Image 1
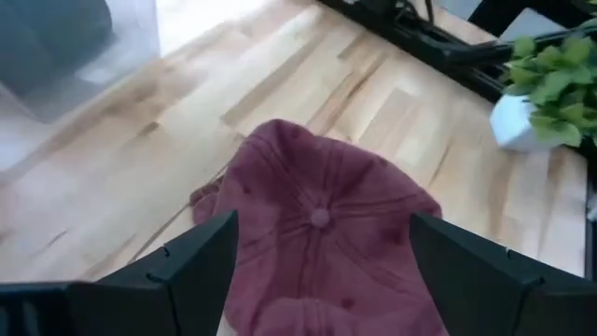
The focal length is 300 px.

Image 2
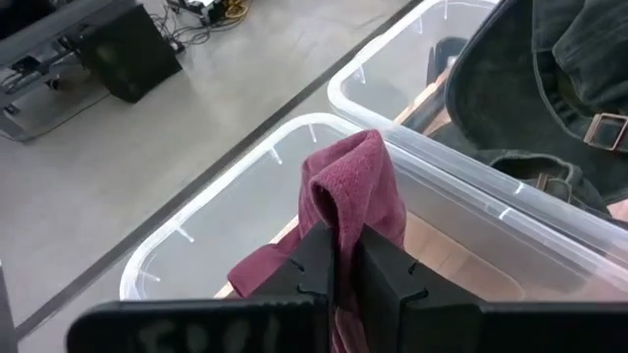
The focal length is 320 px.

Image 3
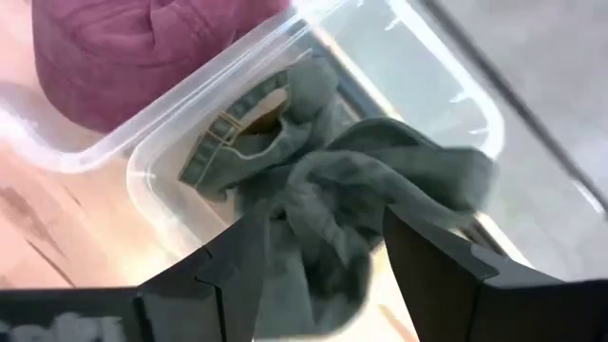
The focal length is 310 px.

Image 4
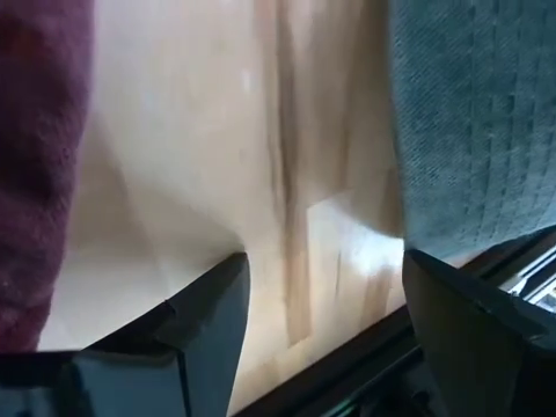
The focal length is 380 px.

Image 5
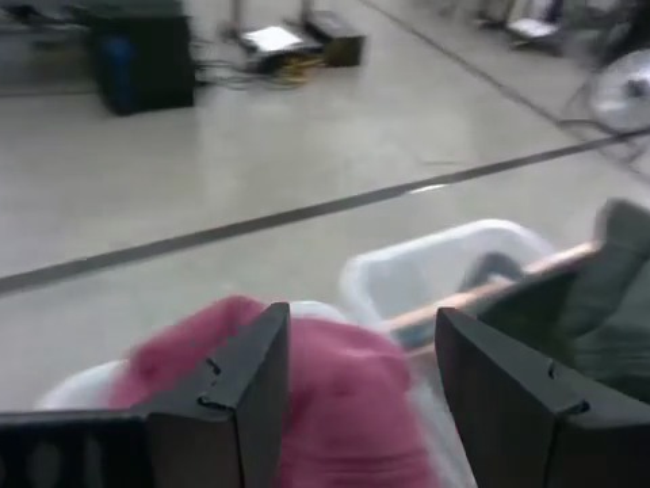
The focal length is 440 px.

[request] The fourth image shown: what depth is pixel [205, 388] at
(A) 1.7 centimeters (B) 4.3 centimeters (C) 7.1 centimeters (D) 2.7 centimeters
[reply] (C) 7.1 centimeters
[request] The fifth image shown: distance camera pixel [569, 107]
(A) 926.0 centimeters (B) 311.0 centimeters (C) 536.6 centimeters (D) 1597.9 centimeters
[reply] (B) 311.0 centimeters
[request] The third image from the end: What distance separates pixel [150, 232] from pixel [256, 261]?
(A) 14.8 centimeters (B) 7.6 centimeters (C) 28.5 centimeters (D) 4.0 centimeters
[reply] (C) 28.5 centimeters
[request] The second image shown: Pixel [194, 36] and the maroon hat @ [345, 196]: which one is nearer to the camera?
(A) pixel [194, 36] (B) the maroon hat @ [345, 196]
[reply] (B) the maroon hat @ [345, 196]
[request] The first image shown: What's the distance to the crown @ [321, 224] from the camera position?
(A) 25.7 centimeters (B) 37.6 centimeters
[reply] (A) 25.7 centimeters
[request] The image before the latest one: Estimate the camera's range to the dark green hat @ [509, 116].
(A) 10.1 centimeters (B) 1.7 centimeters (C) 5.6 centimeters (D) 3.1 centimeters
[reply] (A) 10.1 centimeters
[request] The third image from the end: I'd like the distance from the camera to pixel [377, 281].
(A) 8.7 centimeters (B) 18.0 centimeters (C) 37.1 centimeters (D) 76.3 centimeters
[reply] (C) 37.1 centimeters
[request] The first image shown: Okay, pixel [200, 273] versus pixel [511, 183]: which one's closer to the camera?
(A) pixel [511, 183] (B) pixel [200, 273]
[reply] (B) pixel [200, 273]
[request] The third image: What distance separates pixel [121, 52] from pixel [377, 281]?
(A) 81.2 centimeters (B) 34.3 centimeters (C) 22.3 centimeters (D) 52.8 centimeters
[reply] (B) 34.3 centimeters
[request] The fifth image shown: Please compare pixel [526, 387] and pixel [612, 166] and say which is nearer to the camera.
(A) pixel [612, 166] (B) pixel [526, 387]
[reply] (B) pixel [526, 387]
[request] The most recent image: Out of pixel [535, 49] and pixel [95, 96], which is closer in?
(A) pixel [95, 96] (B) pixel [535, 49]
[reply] (A) pixel [95, 96]
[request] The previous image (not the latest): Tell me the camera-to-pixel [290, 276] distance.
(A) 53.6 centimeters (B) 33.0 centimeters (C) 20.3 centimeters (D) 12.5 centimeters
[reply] (D) 12.5 centimeters
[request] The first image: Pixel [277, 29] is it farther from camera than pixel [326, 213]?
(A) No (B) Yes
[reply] (B) Yes
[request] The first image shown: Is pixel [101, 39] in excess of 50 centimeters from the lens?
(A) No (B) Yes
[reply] (A) No
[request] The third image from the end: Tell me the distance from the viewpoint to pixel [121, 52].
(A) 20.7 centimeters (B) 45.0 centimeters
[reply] (A) 20.7 centimeters
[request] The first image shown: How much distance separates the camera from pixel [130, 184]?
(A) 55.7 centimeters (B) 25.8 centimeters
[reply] (B) 25.8 centimeters
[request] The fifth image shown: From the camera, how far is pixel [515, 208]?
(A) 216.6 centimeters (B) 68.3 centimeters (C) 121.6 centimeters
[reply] (A) 216.6 centimeters
